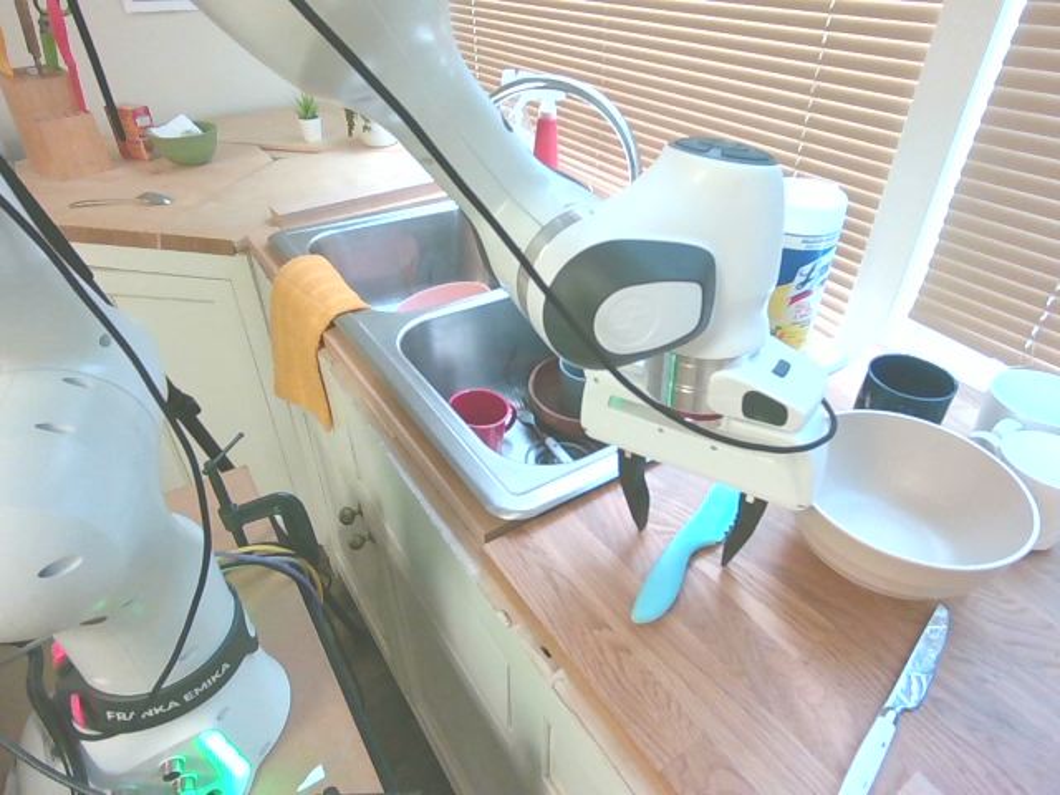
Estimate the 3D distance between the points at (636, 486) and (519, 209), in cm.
26.8
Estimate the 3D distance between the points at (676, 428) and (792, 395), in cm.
10.0
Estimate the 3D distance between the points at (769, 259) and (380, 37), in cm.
25.8
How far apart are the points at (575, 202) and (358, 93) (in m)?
0.156
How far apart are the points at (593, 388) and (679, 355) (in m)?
0.111
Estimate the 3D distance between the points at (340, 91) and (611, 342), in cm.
19.3
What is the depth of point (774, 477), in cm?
48.1
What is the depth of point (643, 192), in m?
0.387
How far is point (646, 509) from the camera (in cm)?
60.6
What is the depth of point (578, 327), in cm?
37.9
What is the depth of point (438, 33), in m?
0.316
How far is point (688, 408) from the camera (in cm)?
46.6
